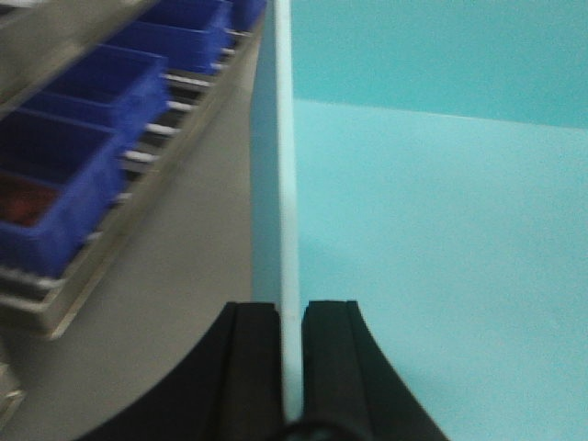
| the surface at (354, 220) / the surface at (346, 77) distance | 86 mm |
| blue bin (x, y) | (441, 230) |
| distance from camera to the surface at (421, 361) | 174 mm |
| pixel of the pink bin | No pink bin in this image |
